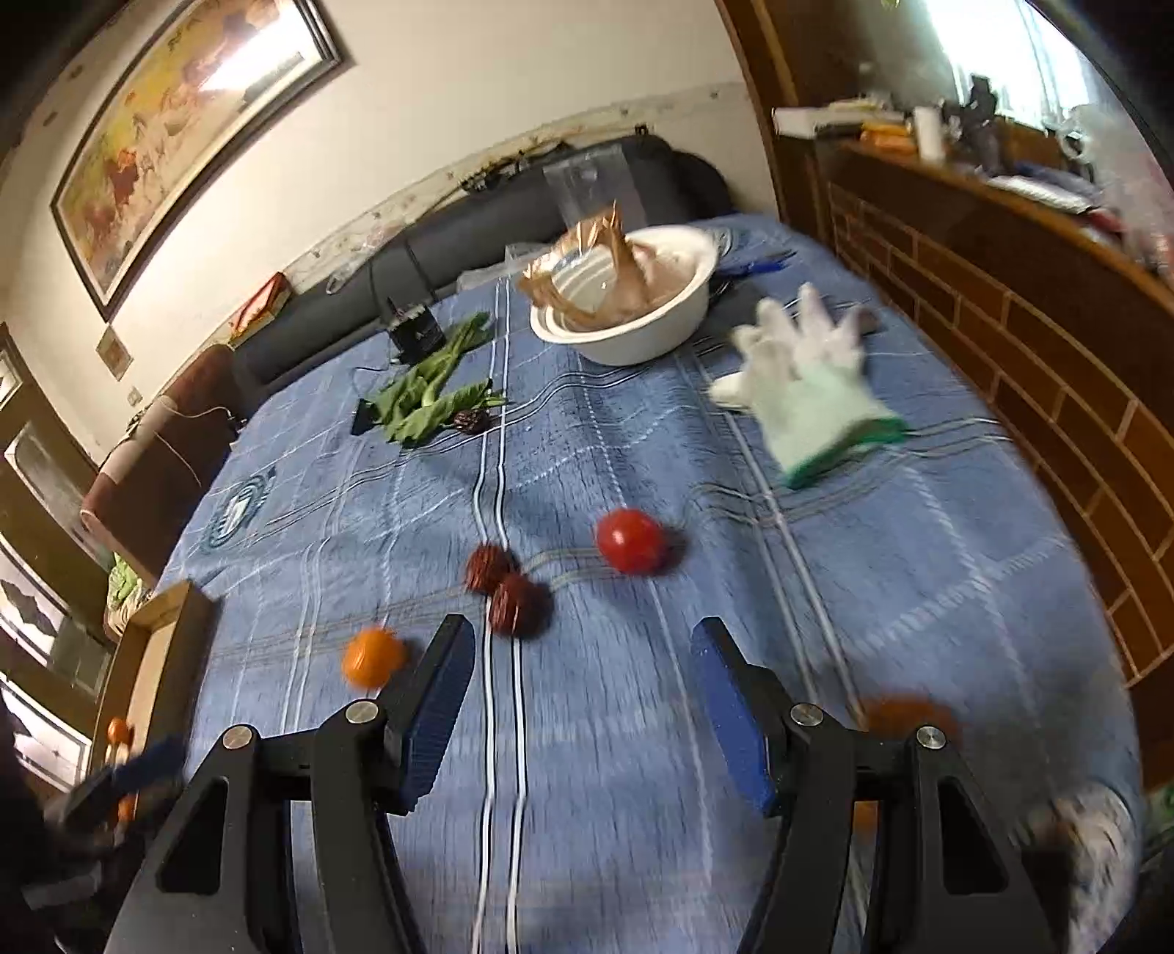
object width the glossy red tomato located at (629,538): 3.1 cm
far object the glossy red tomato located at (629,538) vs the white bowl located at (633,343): The white bowl
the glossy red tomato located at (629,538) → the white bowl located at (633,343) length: 15.3 cm
